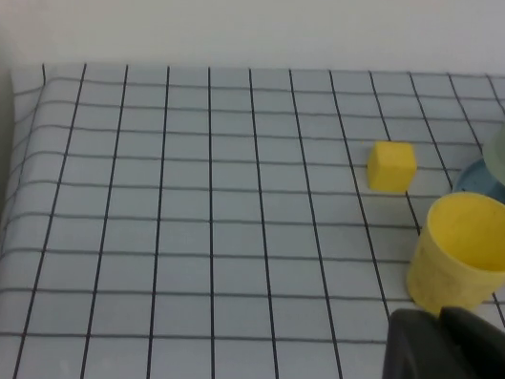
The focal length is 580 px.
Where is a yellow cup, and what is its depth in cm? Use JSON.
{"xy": [460, 271], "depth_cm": 46.0}
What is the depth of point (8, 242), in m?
0.537
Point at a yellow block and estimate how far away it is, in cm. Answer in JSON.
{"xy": [392, 163], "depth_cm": 57.7}
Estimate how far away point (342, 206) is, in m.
0.585
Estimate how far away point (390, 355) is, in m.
0.114
